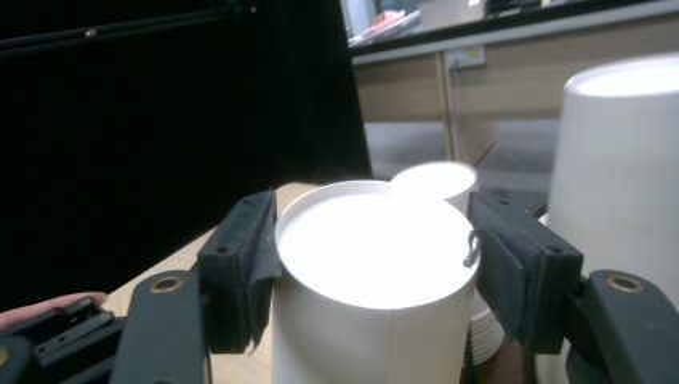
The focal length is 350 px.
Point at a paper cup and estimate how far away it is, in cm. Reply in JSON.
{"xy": [373, 292], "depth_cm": 7.5}
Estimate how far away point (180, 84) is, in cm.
120.6
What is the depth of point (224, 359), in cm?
31.7
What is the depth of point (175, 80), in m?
1.194
